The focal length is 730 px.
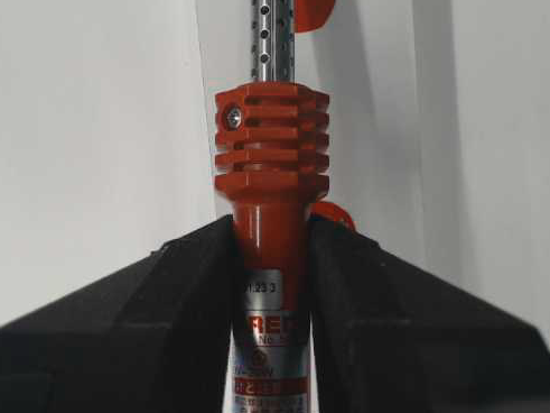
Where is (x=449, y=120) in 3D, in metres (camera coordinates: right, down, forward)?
(0.049, -0.024, 0.206)

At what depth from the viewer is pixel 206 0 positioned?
189mm

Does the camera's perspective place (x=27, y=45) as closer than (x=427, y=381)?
No

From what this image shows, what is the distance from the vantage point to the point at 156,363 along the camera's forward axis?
0.248 ft

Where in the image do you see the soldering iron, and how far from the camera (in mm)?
(268, 175), 143 mm

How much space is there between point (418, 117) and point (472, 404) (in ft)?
0.476

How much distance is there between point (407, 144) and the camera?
19.2cm

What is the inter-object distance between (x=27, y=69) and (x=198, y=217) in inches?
2.54

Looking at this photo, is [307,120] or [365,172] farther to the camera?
[365,172]

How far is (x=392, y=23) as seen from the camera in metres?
0.189

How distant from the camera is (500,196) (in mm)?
208

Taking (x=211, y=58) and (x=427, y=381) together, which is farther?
(x=211, y=58)

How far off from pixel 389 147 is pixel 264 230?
6.0 centimetres

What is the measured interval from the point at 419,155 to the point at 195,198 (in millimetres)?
65

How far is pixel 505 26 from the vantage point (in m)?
0.203

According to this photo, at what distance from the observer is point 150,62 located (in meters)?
0.207

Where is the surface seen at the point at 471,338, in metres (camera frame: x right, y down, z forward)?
(0.021, 0.014, 0.079)

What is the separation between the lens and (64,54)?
0.208 m
